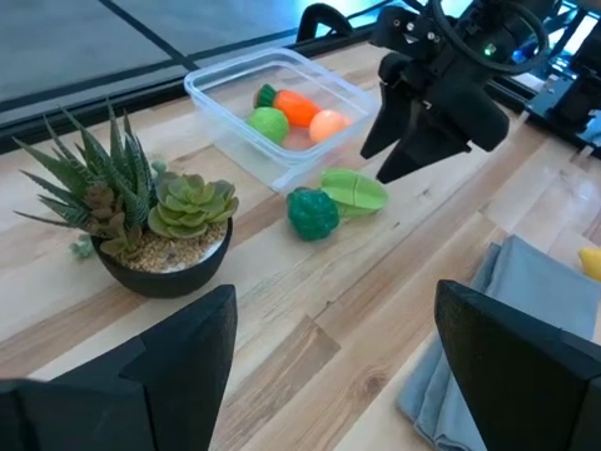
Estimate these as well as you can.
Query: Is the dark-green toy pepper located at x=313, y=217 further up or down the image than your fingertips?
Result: In the image, the dark-green toy pepper located at x=313, y=217 appears further up.
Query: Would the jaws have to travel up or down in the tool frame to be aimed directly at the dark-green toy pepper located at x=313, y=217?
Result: It's down in the gripper's frame.
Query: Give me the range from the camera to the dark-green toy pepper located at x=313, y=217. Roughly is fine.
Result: Roughly 373 mm from the viewpoint.
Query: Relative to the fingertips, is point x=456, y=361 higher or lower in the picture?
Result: Point x=456, y=361 is lower in the picture.
